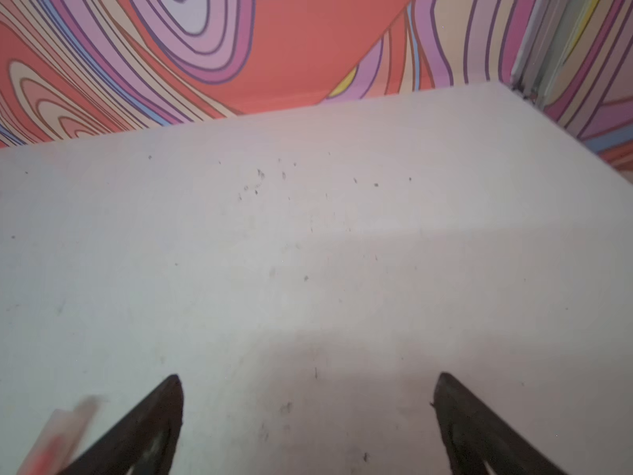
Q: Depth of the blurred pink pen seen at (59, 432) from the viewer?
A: 13.7cm.
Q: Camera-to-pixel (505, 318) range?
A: 15.4cm.
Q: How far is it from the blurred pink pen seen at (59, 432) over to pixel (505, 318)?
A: 25.2cm.
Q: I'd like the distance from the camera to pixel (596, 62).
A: 30.7cm.
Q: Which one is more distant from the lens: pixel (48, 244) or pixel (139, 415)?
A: Pixel (48, 244).
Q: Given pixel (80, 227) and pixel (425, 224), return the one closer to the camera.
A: Pixel (425, 224).
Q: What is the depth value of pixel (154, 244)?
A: 22.8cm.
